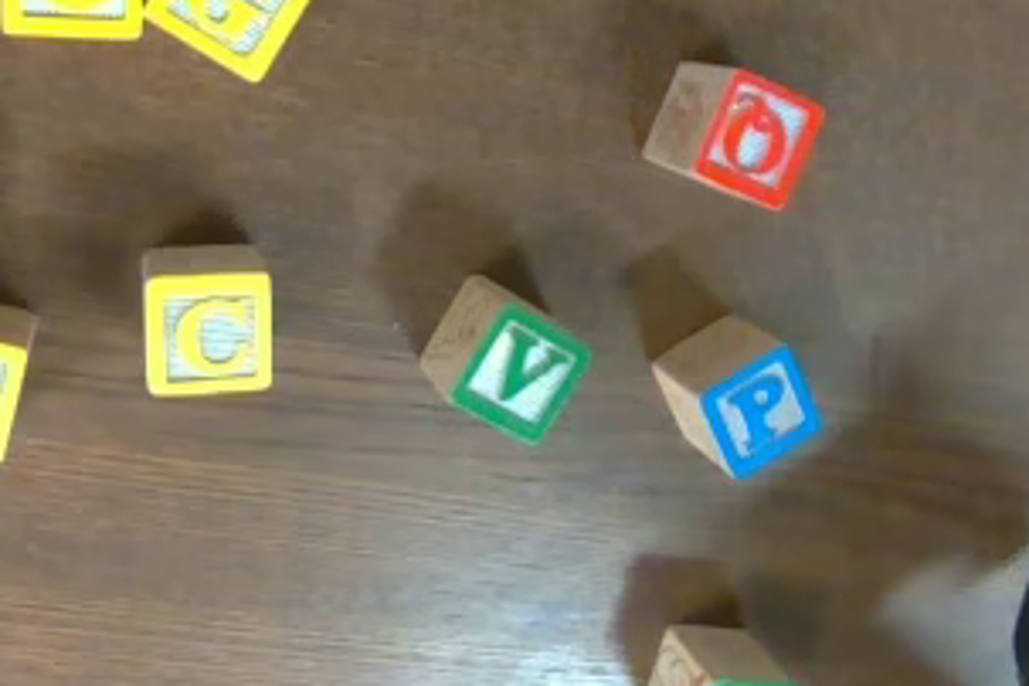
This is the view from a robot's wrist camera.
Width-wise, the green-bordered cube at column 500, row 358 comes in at 41 millimetres.
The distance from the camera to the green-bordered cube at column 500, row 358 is 287 millimetres.
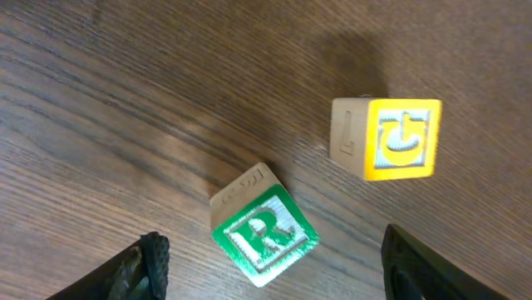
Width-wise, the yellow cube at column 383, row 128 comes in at 42 millimetres.
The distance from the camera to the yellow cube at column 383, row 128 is 100 millimetres.
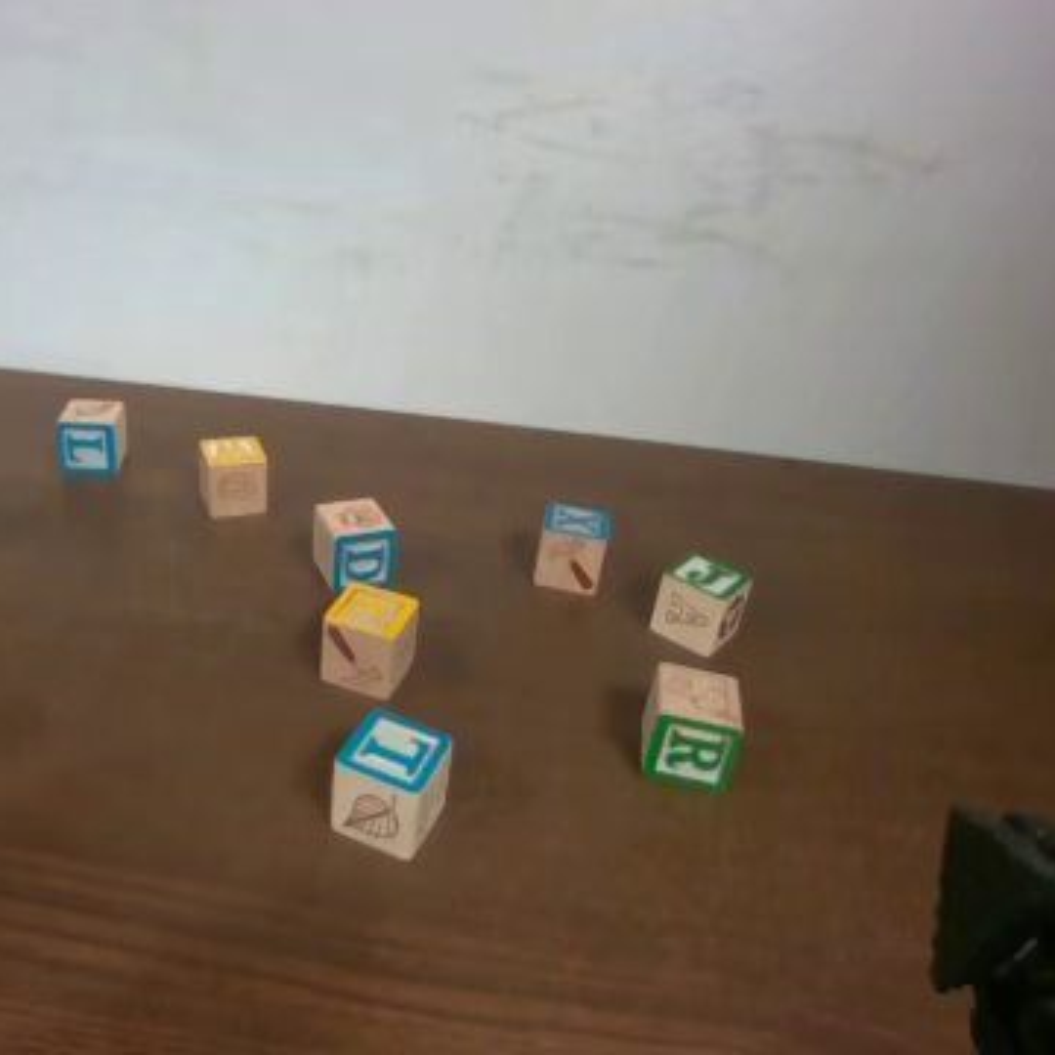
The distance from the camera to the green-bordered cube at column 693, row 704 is 348 millimetres.
